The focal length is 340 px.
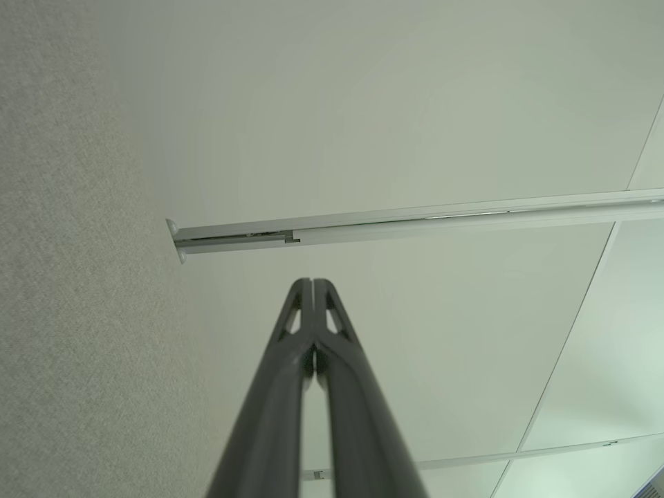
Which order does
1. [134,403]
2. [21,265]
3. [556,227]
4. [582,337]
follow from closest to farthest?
[21,265] < [134,403] < [556,227] < [582,337]

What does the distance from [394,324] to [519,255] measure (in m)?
0.350

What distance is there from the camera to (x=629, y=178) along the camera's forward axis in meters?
0.782

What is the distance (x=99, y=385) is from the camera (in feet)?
0.760

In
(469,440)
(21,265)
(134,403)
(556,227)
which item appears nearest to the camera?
(21,265)

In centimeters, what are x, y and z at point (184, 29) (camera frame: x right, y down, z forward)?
(-23.5, -35.1, 53.2)

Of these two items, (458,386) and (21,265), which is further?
(458,386)

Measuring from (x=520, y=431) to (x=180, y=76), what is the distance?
1519 mm

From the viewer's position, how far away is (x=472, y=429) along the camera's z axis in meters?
1.155

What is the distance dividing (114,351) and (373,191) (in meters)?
0.577

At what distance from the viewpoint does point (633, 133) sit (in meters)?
0.726

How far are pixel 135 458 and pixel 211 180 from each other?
509 mm

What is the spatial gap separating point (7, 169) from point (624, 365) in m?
1.398

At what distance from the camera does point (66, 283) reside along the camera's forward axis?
21.3 cm

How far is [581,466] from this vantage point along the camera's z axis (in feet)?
4.082

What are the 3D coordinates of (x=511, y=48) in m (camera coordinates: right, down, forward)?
(0.324, -0.363, 0.617)

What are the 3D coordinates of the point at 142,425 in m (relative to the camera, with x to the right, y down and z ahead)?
(-0.170, 0.158, 0.284)

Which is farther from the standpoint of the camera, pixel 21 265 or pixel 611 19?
pixel 611 19

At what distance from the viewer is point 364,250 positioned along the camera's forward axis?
780 millimetres

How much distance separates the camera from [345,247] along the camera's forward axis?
773mm

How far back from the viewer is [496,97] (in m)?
0.660

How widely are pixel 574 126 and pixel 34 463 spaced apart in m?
0.927

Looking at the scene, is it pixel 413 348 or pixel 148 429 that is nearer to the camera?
pixel 148 429
